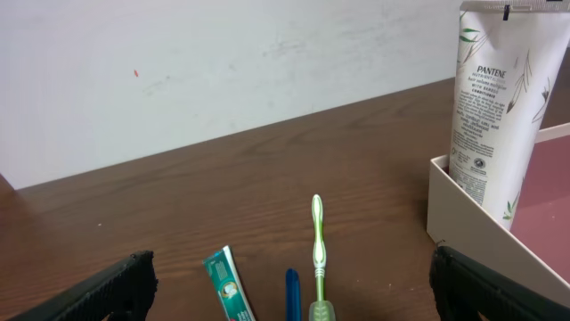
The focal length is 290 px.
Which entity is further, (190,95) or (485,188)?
(190,95)

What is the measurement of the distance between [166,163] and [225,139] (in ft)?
0.414

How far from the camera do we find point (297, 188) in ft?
1.363

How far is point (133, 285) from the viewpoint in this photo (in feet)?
0.270

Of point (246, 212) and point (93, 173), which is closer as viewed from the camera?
point (246, 212)

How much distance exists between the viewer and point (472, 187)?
8.34 inches

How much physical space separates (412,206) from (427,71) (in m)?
0.395

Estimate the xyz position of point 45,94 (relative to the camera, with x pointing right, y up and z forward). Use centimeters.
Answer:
(-45.6, 12.7, 54.0)

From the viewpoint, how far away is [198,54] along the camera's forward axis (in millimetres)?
539

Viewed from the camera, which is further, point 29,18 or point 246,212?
point 29,18

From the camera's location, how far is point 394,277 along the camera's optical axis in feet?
0.877

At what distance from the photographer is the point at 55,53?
1.669ft

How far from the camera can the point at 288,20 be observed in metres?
0.528

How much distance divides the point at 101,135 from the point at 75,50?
0.550 ft

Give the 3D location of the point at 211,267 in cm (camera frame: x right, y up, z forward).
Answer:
(-8.2, -11.6, 31.3)

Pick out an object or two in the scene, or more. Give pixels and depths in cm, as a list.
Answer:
- container wall [471, 214]: 20.9 cm
- toothpaste [226, 290]: 27.7 cm

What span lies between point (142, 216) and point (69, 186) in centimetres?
26.4

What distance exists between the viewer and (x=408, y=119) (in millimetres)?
515
